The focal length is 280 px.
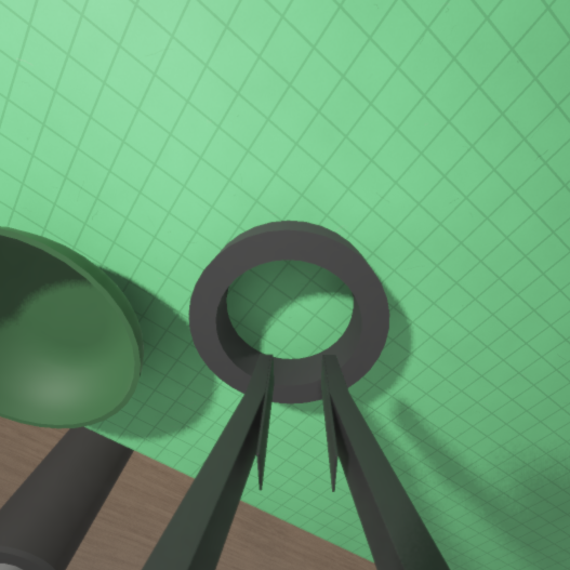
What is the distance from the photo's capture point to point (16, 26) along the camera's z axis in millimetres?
118

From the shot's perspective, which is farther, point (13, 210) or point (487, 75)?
point (13, 210)

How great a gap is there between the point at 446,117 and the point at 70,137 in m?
0.177

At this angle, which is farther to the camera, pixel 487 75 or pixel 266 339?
pixel 266 339

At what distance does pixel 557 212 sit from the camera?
0.138m

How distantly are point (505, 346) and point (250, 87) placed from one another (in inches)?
8.10

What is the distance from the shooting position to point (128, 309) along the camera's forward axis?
0.452 ft

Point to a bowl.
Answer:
(56, 334)

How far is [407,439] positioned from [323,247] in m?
0.174

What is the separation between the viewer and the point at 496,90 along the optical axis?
0.391ft

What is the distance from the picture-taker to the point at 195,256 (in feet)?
0.511

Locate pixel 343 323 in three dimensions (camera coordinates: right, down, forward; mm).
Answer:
(36, 24, 169)

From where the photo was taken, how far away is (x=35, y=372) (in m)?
0.177

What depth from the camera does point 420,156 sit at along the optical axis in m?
0.131

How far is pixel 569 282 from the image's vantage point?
15.3 centimetres

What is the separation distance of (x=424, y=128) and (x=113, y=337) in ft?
0.682

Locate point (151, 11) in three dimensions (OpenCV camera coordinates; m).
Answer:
(-0.055, -0.112, 0.114)

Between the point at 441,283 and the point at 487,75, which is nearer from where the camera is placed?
the point at 487,75
